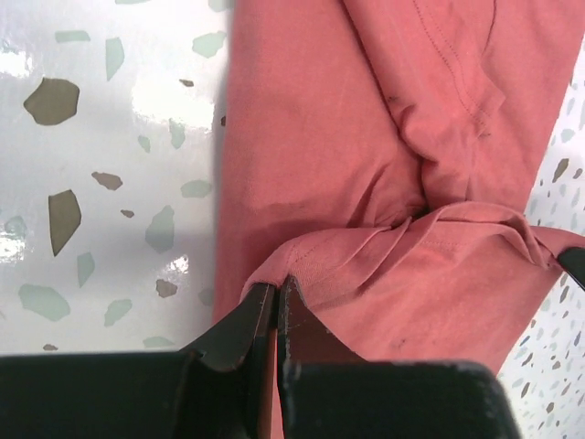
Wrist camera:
Prompt: Compute the depth of the spot at pixel (x=251, y=53) in camera coordinates. Tell me briefly.
Response: Close to 15.2 centimetres.

Prompt: Is the spot at pixel (x=307, y=192) nearer the camera than the spot at pixel (x=467, y=238), or is it the reverse? Tell me briefly.
Response: The spot at pixel (x=307, y=192) is closer.

Prompt: What's the spatial distance between the spot at pixel (x=251, y=53) and the spot at pixel (x=455, y=86)? Tell me briefly.
Response: About 12.3 centimetres apart.

Prompt: Please compare the spot at pixel (x=164, y=69) and the spot at pixel (x=411, y=198) and say which is nearer to the camera. Tell me briefly.
Response: Should be the spot at pixel (x=164, y=69).

Prompt: Find the real distance, not the image one, between the spot at pixel (x=411, y=198) and the spot at pixel (x=307, y=192). Tell me briefly.
Response: Approximately 7.2 centimetres.

Prompt: Next: depth of the spot at pixel (x=455, y=86) minus depth of the spot at pixel (x=99, y=187). Tell me briefly.
Response: Roughly 6.0 centimetres.

